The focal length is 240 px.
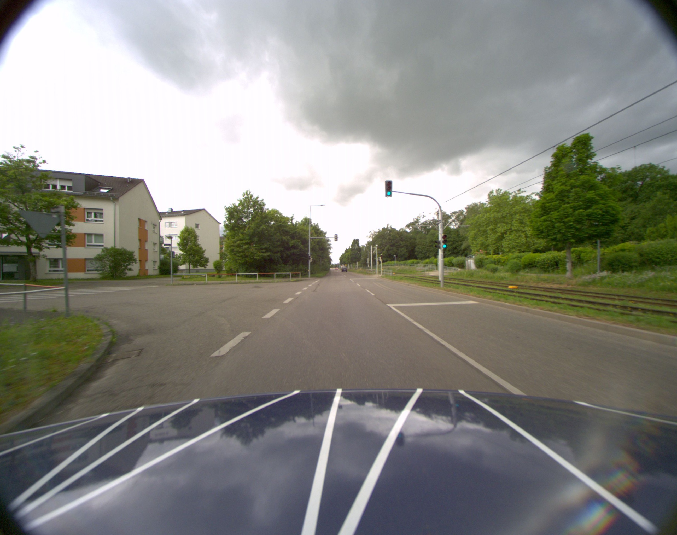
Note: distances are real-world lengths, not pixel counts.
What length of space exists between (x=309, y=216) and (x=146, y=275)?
28.9m

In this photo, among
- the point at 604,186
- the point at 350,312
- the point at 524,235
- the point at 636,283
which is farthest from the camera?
the point at 524,235

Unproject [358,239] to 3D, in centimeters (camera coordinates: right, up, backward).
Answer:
(582, 955, -7399)

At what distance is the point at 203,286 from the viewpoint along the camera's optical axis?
19837mm

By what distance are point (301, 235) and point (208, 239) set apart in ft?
113

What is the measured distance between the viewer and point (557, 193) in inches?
623

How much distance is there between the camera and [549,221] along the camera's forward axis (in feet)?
52.4

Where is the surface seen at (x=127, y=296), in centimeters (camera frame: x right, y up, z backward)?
(-1245, -155, -1394)

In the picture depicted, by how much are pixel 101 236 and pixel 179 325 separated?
2923 cm

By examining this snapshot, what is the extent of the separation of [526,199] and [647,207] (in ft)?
76.3

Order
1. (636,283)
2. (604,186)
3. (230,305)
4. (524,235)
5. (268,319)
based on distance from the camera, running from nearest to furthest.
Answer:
(268,319), (230,305), (636,283), (604,186), (524,235)

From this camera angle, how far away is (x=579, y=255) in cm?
2245

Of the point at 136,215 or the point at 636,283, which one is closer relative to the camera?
the point at 636,283

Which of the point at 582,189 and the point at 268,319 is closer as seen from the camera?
the point at 268,319

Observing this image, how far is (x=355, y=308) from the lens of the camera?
931 cm

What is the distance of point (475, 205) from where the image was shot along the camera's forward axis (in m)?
65.1

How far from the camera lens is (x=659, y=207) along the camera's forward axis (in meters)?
49.2

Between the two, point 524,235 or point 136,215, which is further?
point 524,235

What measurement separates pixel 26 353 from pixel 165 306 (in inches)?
252

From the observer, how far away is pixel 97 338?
5.70 meters

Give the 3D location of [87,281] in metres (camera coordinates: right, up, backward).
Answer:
(-24.93, -1.11, -23.48)

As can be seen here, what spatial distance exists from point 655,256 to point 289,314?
23.4 m

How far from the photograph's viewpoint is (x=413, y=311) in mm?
8438
